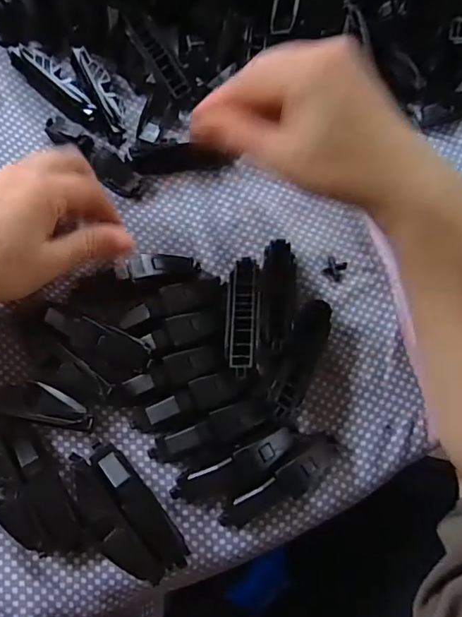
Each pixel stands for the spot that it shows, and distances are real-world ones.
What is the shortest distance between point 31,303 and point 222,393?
0.419 ft

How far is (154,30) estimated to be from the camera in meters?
0.367

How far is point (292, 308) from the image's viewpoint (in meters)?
0.314

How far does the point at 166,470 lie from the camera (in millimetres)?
290

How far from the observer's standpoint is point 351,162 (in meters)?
0.269

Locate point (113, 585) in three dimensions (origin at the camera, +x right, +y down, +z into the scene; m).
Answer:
(-0.066, 0.155, 0.265)

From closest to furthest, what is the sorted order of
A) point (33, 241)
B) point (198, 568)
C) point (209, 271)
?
point (33, 241), point (198, 568), point (209, 271)

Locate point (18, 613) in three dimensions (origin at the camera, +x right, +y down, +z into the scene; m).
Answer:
(-0.112, 0.162, 0.240)

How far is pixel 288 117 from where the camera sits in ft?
0.897

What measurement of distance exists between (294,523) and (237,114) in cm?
22.9

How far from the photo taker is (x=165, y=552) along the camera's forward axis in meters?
0.266

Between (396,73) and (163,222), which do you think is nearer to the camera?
(163,222)

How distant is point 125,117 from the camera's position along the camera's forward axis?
1.188 ft

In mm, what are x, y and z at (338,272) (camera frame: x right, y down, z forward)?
(64, -21, 356)

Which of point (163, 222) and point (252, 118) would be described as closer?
point (252, 118)

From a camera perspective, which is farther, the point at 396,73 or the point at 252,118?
the point at 396,73

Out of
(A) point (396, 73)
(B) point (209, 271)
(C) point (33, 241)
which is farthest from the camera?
(A) point (396, 73)

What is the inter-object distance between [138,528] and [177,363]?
0.093m

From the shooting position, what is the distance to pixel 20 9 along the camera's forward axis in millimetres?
353

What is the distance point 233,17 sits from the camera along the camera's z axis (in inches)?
14.82

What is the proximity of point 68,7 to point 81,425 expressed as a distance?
292 mm

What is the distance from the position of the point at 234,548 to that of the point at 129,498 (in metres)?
0.069

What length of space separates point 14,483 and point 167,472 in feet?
0.289
